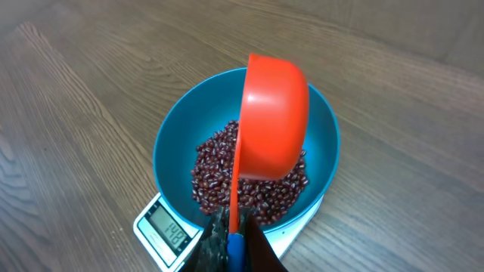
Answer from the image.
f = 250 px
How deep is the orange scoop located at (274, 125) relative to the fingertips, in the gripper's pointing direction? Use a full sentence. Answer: To be level with the orange scoop located at (274, 125), the gripper must still advance 1.2 cm.
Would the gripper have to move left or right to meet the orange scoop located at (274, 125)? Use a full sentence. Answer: Aligning the TCP with the orange scoop located at (274, 125) requires a shift to the right.
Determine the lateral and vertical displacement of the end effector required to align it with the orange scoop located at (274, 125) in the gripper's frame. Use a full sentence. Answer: Aligning the claw with the orange scoop located at (274, 125) in the gripper's own frame takes 1.3 cm to the right and 3.6 cm up.
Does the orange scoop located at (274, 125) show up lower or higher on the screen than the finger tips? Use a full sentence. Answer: In the photo, the orange scoop located at (274, 125) appears higher than the finger tips.
